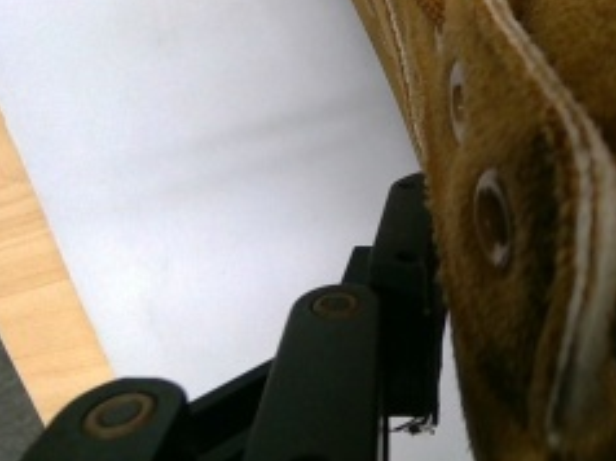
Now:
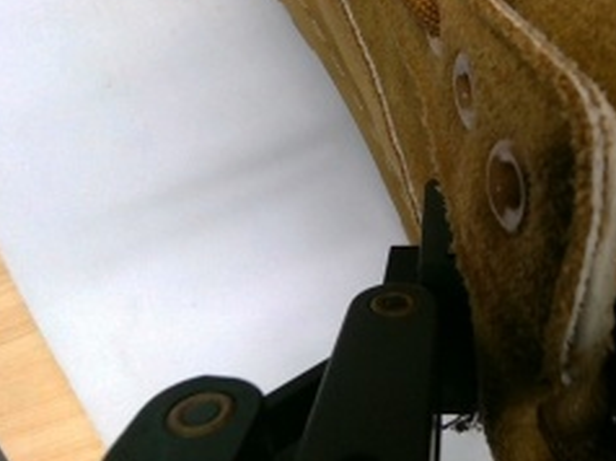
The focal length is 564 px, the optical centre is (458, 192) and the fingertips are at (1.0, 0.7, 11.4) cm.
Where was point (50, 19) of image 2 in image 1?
out of view
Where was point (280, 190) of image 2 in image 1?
[310, 154]
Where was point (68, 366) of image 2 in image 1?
[96, 317]
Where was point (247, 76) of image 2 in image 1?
[295, 43]
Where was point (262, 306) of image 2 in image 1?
[286, 276]
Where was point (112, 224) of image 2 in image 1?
[148, 179]
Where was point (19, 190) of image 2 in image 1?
[61, 138]
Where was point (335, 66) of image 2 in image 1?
[381, 44]
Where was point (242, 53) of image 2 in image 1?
[293, 19]
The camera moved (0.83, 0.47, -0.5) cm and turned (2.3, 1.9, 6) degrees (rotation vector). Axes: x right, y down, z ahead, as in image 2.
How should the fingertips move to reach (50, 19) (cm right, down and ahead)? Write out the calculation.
Same point in image 1: out of view, so can't triangulate
Estimated depth ≈ 17.7 cm
Right of the camera ≈ -13.0 cm
Down from the camera ≈ -5.5 cm
From the fingertips = (right, down, depth) - fingertips = (-13.0, -5.5, 17.7) - (1.0, 0.7, 11.4) = (-14.0, -6.2, 6.3) cm
Between the fingers? no
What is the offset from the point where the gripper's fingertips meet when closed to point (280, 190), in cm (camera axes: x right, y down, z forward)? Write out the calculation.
Same point in image 1: (310, 154)
Lens distortion: small
Without the rotation = (310, 154) rotated by (-2.3, -1.9, -6) degrees = (288, 193)
Shift in x = 288 - 280 = 8 px, too small to triangulate
Estimated depth ≈ 19.4 cm
Right of the camera = (x - centre x) · depth / focal length = (280 - 458) · 19.4 / 564 = -6.1 cm
Down from the camera = (y - centre y) · depth / focal length = (190 - 192) · 19.4 / 564 = -0.1 cm
From the fingertips = (right, down, depth) - fingertips = (-6.1, -0.1, 19.4) - (1.0, 0.7, 11.4) = (-7.1, -0.8, 8.0) cm
Between the fingers? no
